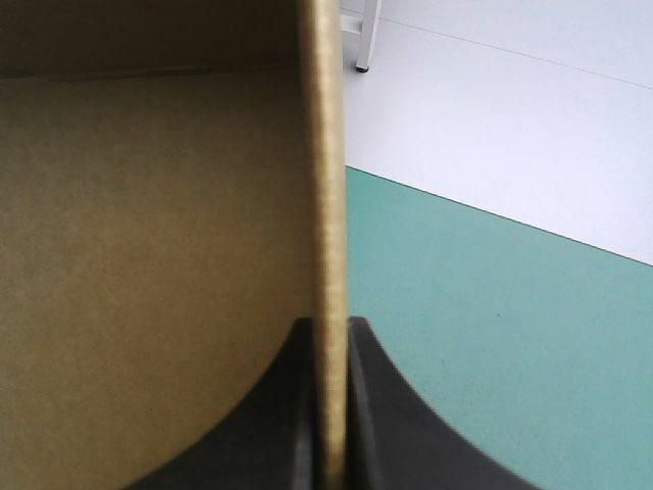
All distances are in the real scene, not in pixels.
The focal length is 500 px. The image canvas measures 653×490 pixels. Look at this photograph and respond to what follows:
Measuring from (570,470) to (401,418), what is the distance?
0.490 metres

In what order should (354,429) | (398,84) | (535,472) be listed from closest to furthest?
(354,429) → (535,472) → (398,84)

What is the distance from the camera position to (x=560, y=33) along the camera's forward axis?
90.9cm

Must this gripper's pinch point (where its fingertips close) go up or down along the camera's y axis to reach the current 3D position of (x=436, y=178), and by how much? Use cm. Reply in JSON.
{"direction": "up", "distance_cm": 9.1}

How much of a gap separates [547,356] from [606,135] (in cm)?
39.4

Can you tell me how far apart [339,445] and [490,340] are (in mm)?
496

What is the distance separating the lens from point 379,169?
2.239 feet

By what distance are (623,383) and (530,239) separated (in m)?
0.186

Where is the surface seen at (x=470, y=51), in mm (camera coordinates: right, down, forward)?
(246, -287, 857)

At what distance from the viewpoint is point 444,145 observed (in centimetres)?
71.9

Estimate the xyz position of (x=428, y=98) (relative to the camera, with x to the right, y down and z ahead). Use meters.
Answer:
(0.159, -0.190, 0.779)

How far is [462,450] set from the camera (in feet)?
0.228

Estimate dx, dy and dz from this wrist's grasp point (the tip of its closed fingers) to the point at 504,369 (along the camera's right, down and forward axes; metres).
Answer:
(0.184, 0.120, 0.402)

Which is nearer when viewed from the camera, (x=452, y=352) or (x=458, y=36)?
(x=452, y=352)

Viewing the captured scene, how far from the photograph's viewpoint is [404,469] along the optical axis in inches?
2.51

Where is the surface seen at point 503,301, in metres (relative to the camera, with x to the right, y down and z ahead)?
(0.201, 0.091, 0.572)

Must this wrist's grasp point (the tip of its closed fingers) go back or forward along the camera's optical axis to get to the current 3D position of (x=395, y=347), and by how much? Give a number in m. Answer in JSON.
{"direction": "forward", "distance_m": 0.407}

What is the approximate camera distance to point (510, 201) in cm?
66.6

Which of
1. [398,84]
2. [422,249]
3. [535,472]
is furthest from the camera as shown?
[398,84]

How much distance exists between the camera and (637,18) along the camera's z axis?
95.9cm

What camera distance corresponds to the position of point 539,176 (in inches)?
27.41

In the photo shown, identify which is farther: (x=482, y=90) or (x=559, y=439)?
(x=482, y=90)

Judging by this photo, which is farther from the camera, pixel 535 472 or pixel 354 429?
pixel 535 472

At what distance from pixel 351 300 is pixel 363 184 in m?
0.174

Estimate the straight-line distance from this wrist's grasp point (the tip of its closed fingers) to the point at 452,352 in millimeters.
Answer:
441

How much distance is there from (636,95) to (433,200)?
16.97 inches

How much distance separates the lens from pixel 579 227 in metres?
0.650
